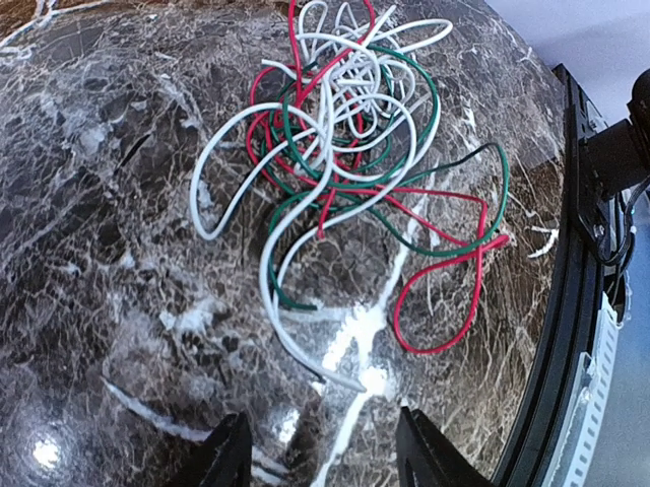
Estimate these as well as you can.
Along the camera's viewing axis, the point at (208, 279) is 12 cm out.
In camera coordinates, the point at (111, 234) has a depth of 11 cm.
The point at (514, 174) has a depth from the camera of 21 cm.
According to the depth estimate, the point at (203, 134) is 13 cm from the camera.
